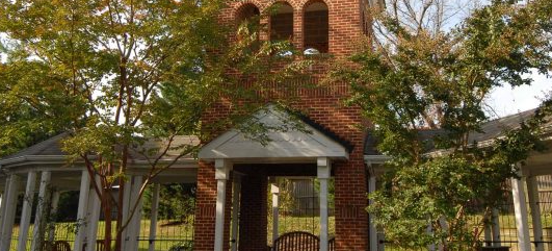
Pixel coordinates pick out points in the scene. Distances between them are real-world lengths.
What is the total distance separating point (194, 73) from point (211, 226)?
3.78 m

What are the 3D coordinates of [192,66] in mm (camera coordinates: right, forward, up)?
(-1886, 10285, 1348)

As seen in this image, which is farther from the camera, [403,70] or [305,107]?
[305,107]

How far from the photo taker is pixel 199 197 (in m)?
11.3

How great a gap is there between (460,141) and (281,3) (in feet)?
21.4

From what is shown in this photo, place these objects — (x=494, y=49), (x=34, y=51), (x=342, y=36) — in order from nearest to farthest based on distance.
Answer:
(x=494, y=49), (x=34, y=51), (x=342, y=36)

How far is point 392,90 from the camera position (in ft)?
26.0

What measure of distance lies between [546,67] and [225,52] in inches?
271

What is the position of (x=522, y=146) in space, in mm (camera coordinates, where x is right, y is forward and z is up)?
(4098, 7279, -345)

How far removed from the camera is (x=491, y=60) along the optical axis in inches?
291

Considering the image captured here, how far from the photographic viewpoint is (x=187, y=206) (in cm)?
2502

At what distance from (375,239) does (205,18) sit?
22.1 ft

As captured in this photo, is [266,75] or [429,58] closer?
[429,58]

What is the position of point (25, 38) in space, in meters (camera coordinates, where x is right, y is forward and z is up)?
(-5.15, 9.44, 1.80)

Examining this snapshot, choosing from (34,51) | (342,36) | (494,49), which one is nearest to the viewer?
(494,49)

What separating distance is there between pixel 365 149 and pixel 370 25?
5.06m

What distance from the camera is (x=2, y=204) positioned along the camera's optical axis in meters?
15.2

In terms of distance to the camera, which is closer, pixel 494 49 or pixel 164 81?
pixel 494 49

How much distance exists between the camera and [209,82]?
9294 millimetres

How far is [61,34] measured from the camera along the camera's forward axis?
919 cm

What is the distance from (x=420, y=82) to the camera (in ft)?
26.4

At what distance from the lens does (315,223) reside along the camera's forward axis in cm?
2404

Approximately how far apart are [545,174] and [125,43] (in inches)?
456
